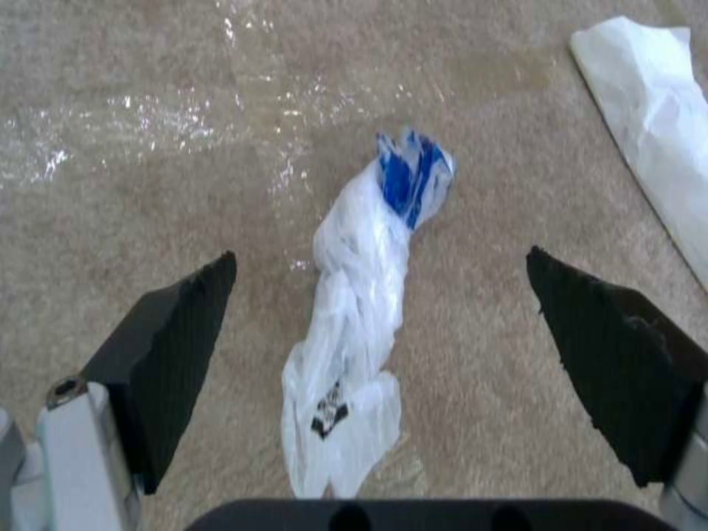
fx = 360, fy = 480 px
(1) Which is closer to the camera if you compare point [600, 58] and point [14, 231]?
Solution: Point [14, 231].
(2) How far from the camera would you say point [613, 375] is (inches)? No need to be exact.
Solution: About 3 inches.
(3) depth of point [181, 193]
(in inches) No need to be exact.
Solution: About 9 inches.
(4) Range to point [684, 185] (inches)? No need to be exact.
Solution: About 14 inches.
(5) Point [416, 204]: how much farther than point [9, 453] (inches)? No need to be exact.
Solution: About 6 inches.
